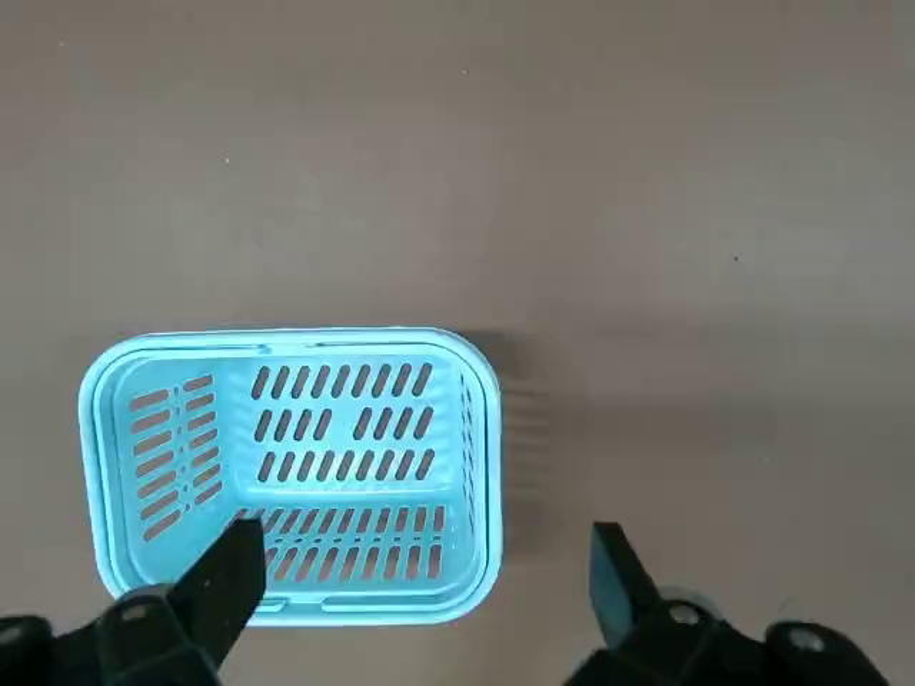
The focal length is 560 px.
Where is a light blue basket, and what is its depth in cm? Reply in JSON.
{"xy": [353, 439], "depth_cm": 60.5}
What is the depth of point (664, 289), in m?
0.58
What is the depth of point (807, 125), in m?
0.55
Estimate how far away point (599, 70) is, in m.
0.55
